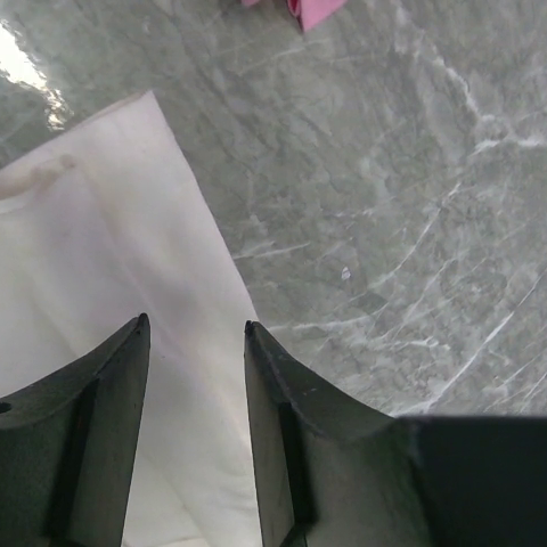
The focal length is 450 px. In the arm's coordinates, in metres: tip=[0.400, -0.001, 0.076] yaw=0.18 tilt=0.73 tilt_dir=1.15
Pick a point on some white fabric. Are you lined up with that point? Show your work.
White fabric: at (92, 233)
Spot straight below the gripper: (141, 279)
Gap right in the picture ≈ -0.020 m
Gap up in the picture ≈ 0.023 m
Picture right, in the arm's axes = (cos(yaw), sin(yaw)) = (cos(0.18), sin(0.18)) = (0.984, 0.179)
Picture up, in the arm's axes = (-sin(yaw), cos(yaw)) = (-0.179, 0.984)
Move = gap right · picture right + gap up · picture up = -0.020 · (0.984, 0.179) + 0.023 · (-0.179, 0.984) = (-0.024, 0.019) m
Goal = tip + move = (0.400, -0.001) + (-0.024, 0.019) = (0.376, 0.018) m
Distance to move = √((-0.024)² + 0.019²) = 0.031 m
Lined up (within 0.02 m)? 0.031 ≥ 0.02, so no
